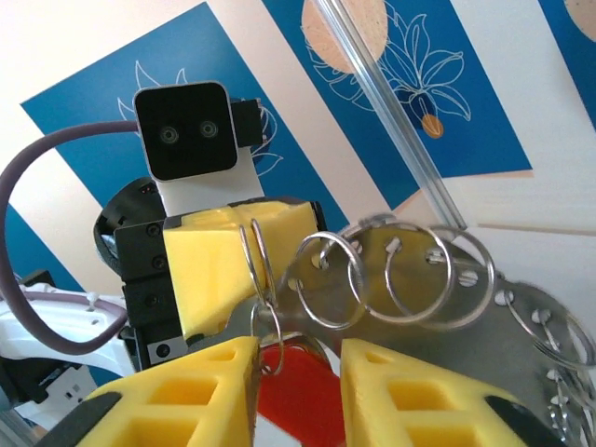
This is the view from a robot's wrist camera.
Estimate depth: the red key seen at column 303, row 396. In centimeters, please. The red key seen at column 303, row 396 sits about 9.1cm away.
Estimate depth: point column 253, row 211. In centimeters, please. Point column 253, row 211 sits about 12.8cm away.
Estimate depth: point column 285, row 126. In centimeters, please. Point column 285, row 126 sits about 81.6cm away.
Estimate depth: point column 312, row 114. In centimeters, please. Point column 312, row 114 sits about 83.2cm away.
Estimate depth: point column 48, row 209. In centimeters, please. Point column 48, row 209 sits about 69.2cm away.
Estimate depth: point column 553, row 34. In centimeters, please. Point column 553, row 34 sits about 49.5cm away.
